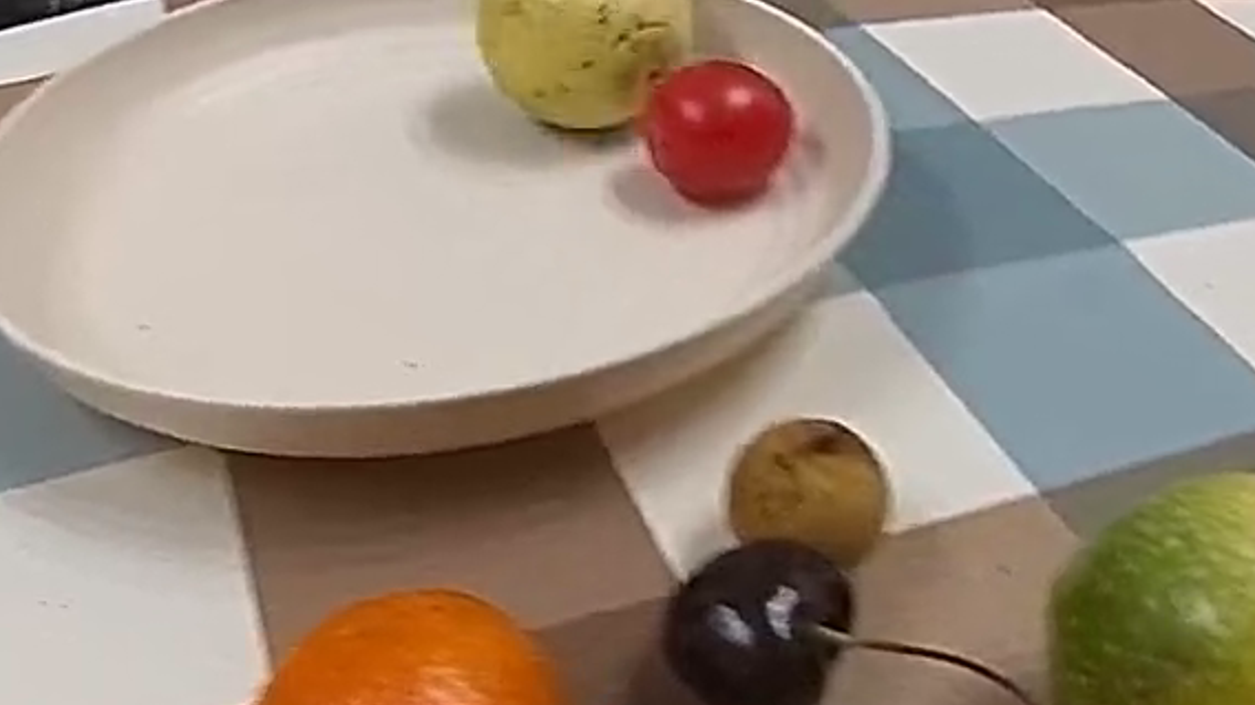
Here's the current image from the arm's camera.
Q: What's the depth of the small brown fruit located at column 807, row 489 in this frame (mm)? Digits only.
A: 239
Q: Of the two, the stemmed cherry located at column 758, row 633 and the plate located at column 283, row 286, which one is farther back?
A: plate
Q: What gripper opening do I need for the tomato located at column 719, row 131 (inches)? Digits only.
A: 1.6
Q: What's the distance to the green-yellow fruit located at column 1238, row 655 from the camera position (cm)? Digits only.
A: 18.6
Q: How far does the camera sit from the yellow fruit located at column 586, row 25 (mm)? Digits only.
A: 346
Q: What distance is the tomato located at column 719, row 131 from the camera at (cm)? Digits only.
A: 33.3
